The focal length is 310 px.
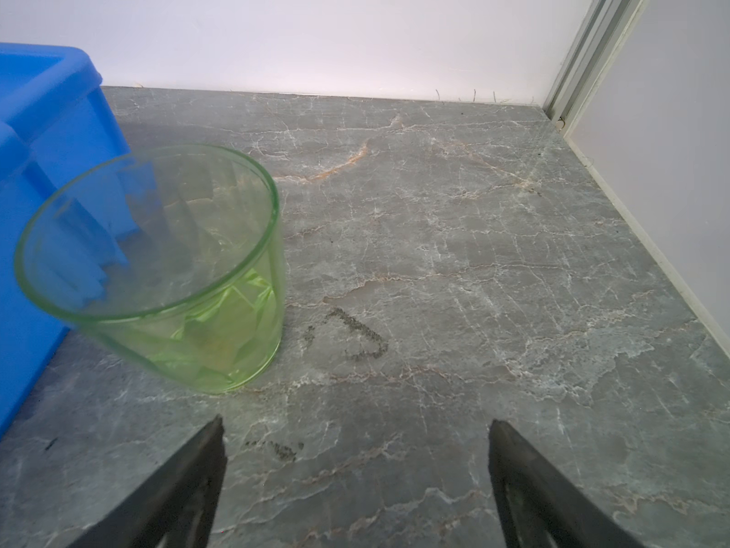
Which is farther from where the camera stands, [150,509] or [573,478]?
[573,478]

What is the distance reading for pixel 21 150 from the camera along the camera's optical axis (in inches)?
4.78

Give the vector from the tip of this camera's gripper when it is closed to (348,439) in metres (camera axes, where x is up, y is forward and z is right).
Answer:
(-0.028, 0.058, -0.004)

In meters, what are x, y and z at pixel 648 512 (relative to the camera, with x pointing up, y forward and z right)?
(-0.100, 0.145, 0.127)

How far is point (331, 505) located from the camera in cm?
13.8

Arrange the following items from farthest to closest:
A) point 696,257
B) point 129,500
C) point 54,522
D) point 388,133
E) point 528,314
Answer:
1. point 388,133
2. point 696,257
3. point 528,314
4. point 54,522
5. point 129,500

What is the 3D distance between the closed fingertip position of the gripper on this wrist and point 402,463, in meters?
0.07

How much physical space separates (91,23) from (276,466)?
47.6 centimetres

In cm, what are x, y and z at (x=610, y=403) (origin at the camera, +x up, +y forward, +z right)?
(-6.5, 17.3, 13.2)

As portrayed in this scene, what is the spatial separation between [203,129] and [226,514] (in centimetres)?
31.1

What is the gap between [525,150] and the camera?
0.31m

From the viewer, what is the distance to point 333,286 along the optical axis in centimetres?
20.4

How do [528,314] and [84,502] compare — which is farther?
[528,314]

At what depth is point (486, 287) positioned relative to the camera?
0.21m

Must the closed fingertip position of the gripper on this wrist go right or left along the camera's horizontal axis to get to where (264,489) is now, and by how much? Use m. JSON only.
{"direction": "left", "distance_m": 0.041}

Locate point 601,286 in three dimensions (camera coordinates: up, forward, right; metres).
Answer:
(-0.008, 0.220, 0.164)

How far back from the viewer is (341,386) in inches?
6.60

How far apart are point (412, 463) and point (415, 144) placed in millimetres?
264

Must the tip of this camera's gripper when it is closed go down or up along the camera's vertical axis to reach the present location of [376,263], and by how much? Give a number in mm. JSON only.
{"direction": "up", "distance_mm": 55}

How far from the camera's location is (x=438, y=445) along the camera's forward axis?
0.508 feet

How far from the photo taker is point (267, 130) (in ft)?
1.02

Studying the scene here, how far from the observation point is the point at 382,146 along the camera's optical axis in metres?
0.30

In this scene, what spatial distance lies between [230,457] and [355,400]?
0.210ft

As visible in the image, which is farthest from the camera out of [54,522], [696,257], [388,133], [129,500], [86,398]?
[388,133]

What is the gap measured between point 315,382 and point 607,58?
42.6 cm

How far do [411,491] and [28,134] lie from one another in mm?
227
